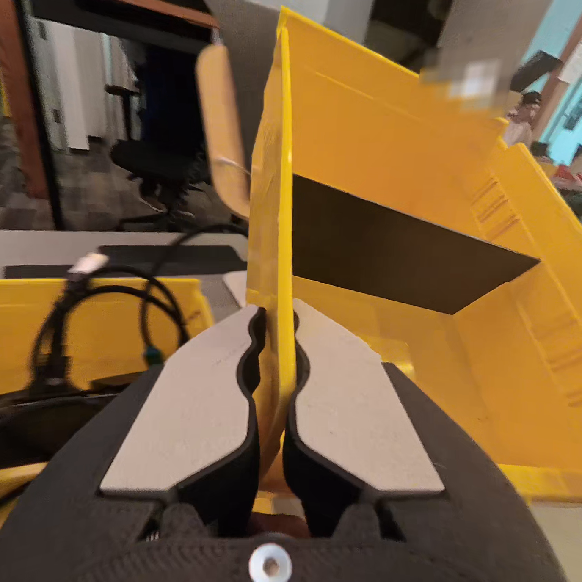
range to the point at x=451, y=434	7.2 centimeters
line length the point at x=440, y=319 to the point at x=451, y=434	22.9 centimeters
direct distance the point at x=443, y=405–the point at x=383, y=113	23.8 centimeters
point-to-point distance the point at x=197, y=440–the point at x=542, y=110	521.8 centimeters
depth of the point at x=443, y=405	23.4 centimeters
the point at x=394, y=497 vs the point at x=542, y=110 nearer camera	the point at x=394, y=497
